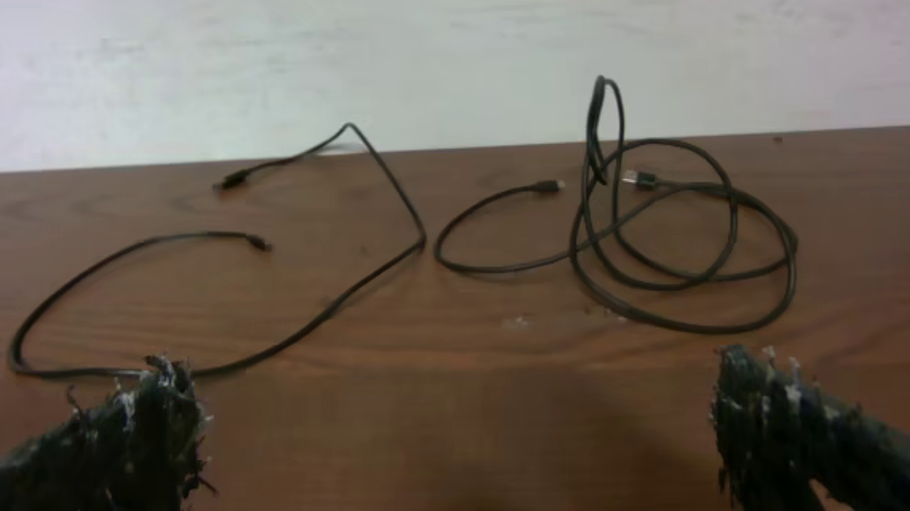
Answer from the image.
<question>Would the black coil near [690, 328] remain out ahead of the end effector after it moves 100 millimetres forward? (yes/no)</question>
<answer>Yes.</answer>
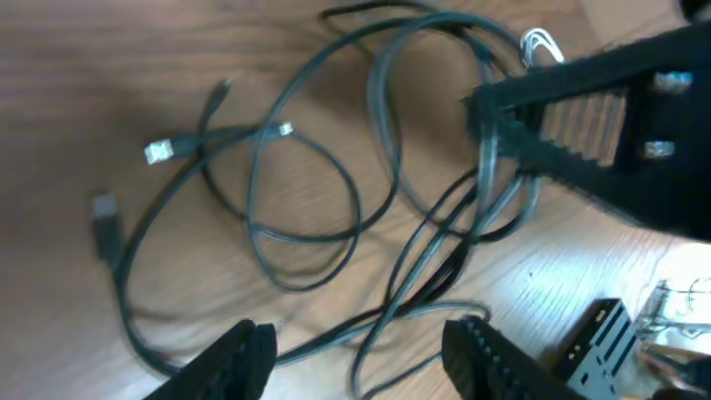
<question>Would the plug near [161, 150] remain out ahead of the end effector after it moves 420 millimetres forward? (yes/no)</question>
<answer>No.</answer>
